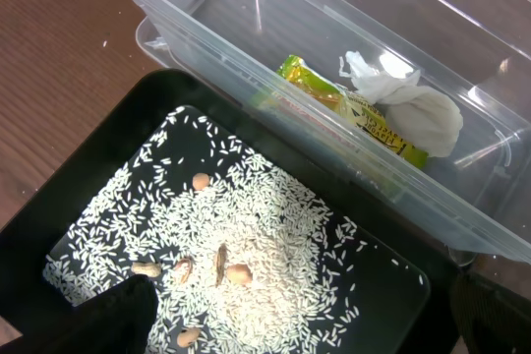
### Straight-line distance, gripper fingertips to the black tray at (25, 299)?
8.7 inches

